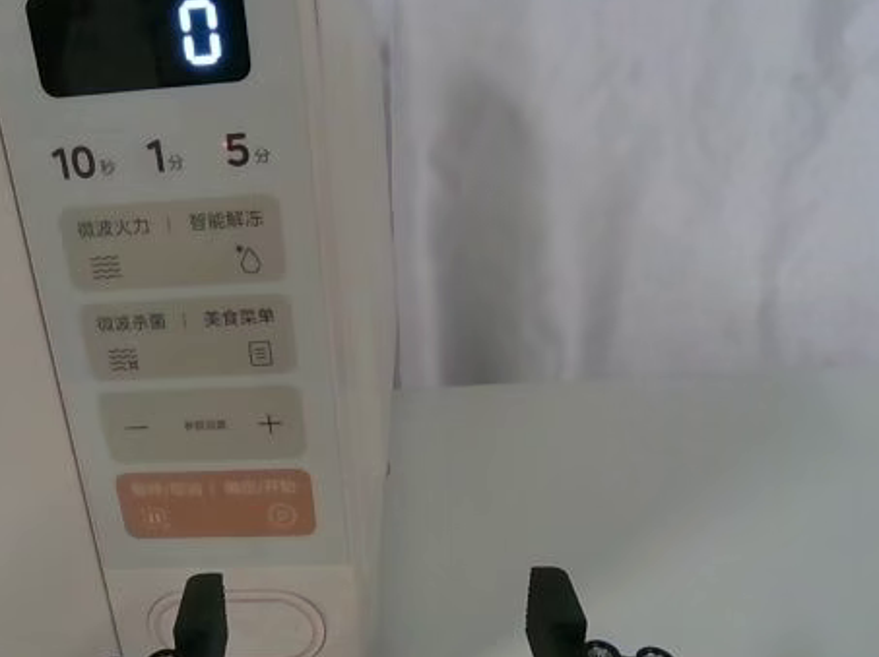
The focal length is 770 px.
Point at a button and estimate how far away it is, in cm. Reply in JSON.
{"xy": [249, 423], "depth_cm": 21.6}
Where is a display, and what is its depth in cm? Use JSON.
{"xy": [158, 33], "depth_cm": 18.0}
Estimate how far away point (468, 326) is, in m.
0.56
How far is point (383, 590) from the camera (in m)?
0.32
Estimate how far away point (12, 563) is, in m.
0.24
